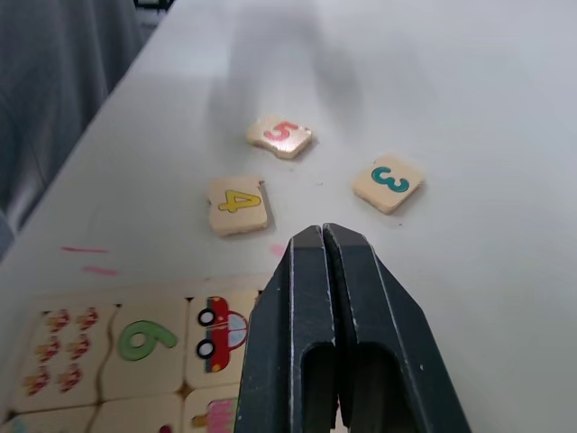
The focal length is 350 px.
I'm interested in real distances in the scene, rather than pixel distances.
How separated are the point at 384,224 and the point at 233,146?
100mm

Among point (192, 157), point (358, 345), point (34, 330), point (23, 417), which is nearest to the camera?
point (358, 345)

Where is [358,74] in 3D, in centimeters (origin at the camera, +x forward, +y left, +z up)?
(26.9, -5.5, 10.7)

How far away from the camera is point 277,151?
8.03 inches

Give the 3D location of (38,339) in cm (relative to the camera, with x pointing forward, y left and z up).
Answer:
(13.0, 9.3, -4.7)

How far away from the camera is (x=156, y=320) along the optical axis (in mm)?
135

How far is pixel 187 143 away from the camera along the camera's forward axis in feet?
0.70

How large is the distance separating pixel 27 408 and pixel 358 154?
186 millimetres

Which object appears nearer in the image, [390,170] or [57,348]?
[57,348]

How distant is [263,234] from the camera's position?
0.552 ft

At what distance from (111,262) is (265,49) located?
0.723 ft

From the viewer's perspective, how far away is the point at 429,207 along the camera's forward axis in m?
0.18

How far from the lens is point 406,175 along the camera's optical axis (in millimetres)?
192

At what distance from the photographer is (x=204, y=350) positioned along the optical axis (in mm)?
127

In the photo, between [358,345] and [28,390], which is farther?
[28,390]

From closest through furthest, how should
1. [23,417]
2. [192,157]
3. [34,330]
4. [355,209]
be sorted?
[23,417], [34,330], [355,209], [192,157]

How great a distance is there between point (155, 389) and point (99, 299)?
0.156 ft

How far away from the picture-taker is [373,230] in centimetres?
17.1

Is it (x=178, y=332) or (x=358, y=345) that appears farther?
(x=178, y=332)

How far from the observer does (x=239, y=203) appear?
0.18 meters

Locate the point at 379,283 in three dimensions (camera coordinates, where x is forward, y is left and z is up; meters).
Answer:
(0.068, -0.018, -0.014)

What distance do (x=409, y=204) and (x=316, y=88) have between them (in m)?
0.12

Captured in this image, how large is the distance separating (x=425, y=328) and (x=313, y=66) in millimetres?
255
